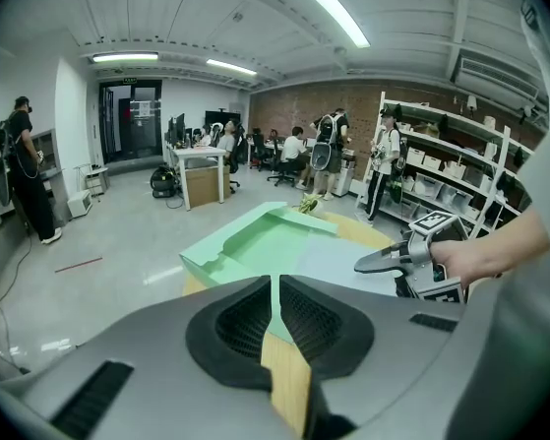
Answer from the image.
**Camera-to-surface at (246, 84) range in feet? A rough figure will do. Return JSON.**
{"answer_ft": 12}

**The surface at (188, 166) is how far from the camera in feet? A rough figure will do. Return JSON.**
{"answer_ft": 6}

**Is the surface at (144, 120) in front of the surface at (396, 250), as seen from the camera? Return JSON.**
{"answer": false}

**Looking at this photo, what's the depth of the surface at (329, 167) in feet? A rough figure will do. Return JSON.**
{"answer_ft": 8}

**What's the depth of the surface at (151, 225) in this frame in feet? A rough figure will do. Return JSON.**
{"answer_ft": 5}

